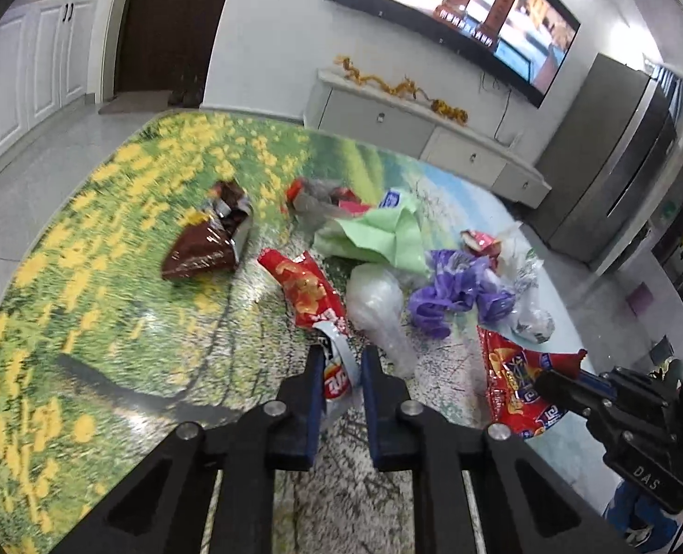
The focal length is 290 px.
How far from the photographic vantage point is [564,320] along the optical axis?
0.285 m

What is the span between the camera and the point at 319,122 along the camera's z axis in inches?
48.35

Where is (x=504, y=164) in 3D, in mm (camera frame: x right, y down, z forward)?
(1033, -715, 1517)

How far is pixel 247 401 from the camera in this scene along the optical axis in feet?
0.426

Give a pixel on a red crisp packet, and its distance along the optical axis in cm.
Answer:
(304, 286), 14.2 cm

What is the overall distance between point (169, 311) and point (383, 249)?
0.132 meters

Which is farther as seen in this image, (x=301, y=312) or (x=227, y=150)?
(x=227, y=150)

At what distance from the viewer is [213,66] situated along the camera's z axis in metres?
1.124

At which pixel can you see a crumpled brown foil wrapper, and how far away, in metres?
(205, 248), 0.155 metres

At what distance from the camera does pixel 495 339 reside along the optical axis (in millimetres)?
166

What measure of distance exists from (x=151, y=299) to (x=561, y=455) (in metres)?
0.330

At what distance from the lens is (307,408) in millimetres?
82

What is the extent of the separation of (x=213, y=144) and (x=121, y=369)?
0.264 m

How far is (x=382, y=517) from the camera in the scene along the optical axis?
10.6 centimetres

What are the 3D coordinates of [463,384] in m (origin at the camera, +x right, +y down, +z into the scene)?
(0.085, 0.075, 0.177)

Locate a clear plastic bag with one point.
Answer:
[378, 309]

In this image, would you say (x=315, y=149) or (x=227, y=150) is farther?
(x=315, y=149)

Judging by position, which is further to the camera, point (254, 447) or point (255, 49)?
point (255, 49)

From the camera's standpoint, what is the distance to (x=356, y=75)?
3.906 feet

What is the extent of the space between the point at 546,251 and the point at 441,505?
2250mm
